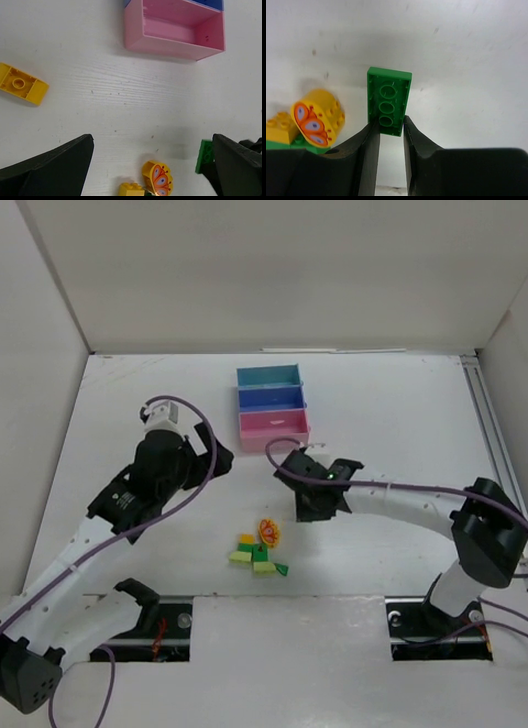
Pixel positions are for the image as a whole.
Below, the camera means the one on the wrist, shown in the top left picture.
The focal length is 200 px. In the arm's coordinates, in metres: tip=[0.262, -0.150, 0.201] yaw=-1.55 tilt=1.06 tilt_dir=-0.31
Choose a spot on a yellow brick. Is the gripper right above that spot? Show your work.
Yellow brick: at (20, 83)
Spot straight below the gripper: (93, 135)
Error right in the image ~ -0.098 m
Error up in the image ~ 0.068 m
Image right, in the arm's axes = (cos(yaw), sin(yaw)) = (cos(-1.55), sin(-1.55)) = (0.021, -1.000)
Image up, in the arm's axes = (-sin(yaw), cos(yaw)) = (1.000, 0.021)
Move = error right * image right + error up * image up = -0.098 * (0.021, -1.000) + 0.068 * (1.000, 0.021) = (0.066, 0.099) m
New position = tip + move = (0.262, -0.150) + (0.066, 0.099) = (0.328, -0.051) m
Distance to move = sqrt(0.066**2 + 0.099**2) = 0.119 m
Lined up (within 0.02 m)? 0.119 >= 0.02, so no
